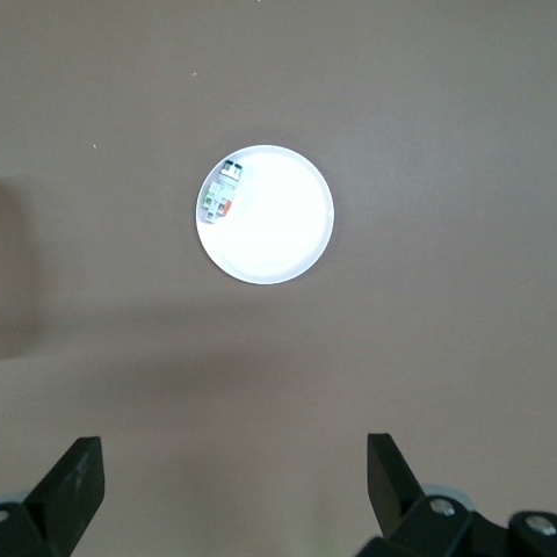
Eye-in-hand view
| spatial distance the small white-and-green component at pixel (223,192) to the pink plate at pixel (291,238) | 0.112 meters. |
